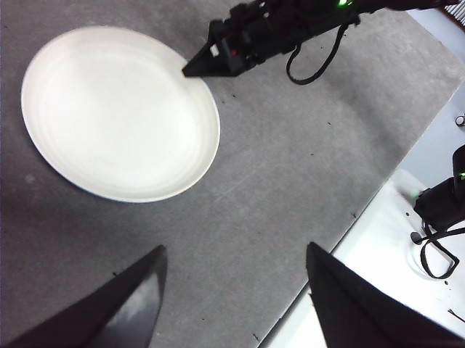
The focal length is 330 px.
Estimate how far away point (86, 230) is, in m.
0.339
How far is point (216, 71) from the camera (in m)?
0.422
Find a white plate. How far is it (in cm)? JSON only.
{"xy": [116, 116], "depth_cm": 39.5}
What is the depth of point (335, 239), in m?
0.439
